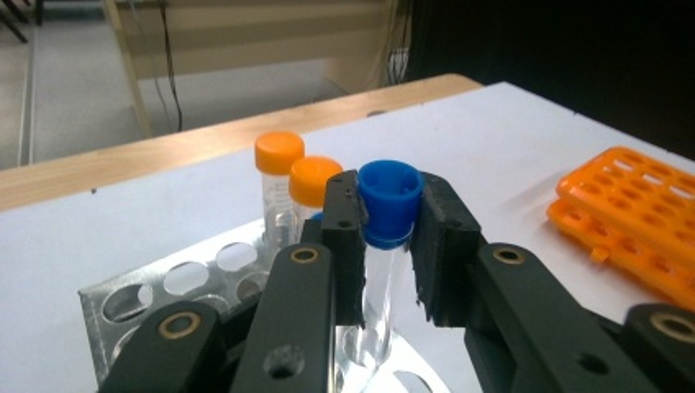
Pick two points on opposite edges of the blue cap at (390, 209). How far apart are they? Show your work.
Actual size ≈ 2.7 cm
Opposite edges: (390, 161), (390, 248)
Size in pixels = 248 - 161 = 87 px
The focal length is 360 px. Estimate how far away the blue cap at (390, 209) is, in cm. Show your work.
Distance = focal length × actual size / size in pixels = 360 × 2.7 / 87 = 11.2 cm
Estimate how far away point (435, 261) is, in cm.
8.2
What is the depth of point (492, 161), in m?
0.396
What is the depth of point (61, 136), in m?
1.580
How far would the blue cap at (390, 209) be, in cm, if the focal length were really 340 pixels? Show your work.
Distance = focal length × actual size / size in pixels = 340 × 2.7 / 87 = 10.6 cm
